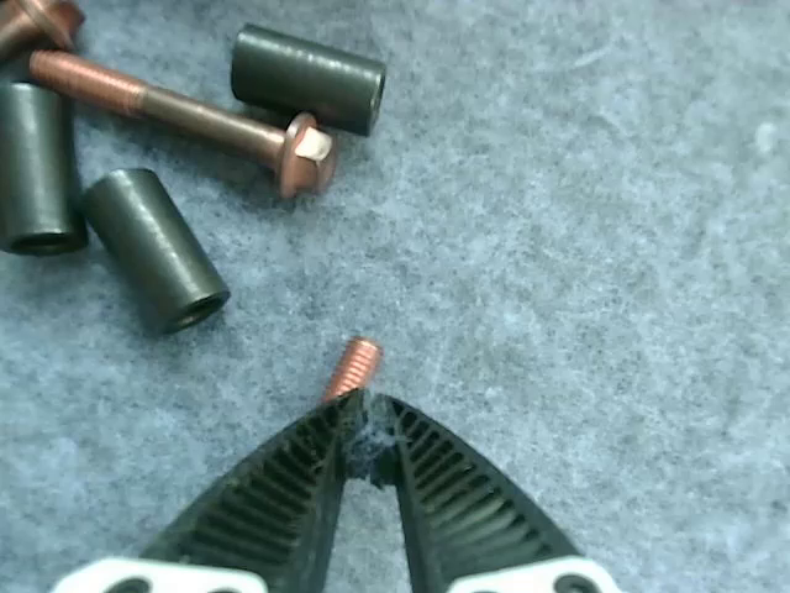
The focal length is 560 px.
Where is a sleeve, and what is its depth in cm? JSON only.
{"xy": [154, 247], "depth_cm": 11.9}
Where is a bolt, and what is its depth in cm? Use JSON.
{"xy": [185, 113], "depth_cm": 12.9}
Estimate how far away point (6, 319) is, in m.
0.128
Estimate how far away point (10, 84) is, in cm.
12.3
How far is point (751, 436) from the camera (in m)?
0.144
